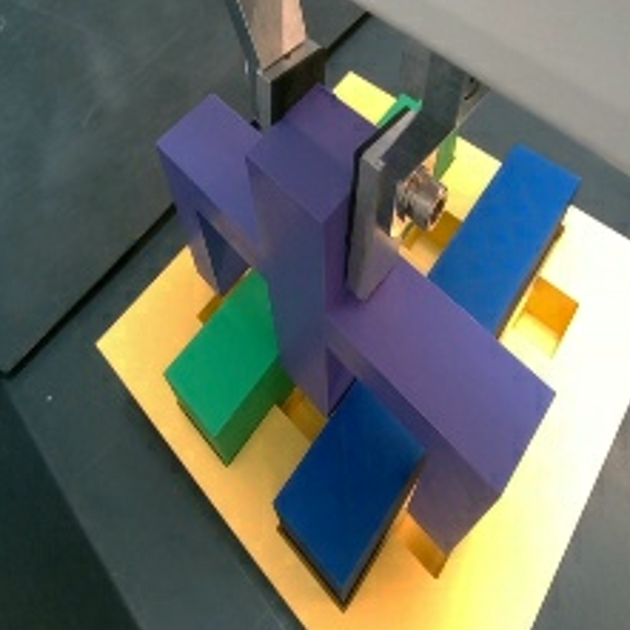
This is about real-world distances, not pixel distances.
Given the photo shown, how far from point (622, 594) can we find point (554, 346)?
9.9 cm

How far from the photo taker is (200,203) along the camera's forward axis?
174 mm

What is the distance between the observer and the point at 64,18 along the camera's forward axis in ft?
1.022

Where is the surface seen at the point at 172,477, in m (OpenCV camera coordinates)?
(-0.088, 0.075, 0.270)

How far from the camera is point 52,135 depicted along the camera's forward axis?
1.018 ft

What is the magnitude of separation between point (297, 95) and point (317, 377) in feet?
0.274

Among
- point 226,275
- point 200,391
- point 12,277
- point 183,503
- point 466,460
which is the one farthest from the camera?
point 12,277

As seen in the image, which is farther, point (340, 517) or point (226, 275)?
point (226, 275)

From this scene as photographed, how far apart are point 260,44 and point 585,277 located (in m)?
0.207

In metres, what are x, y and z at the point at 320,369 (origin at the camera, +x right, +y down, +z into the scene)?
(0.002, 0.016, 0.173)

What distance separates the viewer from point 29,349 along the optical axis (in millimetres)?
307

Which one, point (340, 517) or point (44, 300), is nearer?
point (340, 517)

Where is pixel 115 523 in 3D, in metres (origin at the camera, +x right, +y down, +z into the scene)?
(-0.119, 0.093, 0.261)

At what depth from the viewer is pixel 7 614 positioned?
178 mm

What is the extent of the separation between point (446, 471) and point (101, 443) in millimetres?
232

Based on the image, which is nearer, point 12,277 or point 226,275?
point 226,275

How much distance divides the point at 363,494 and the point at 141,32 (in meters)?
0.310

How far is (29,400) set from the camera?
300 millimetres

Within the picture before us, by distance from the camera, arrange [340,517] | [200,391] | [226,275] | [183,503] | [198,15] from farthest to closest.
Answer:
[198,15] > [183,503] > [226,275] > [200,391] > [340,517]

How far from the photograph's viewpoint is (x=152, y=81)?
0.344 m

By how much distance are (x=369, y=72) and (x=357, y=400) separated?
0.300m

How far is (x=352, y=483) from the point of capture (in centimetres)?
18.1

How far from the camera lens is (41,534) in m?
0.229
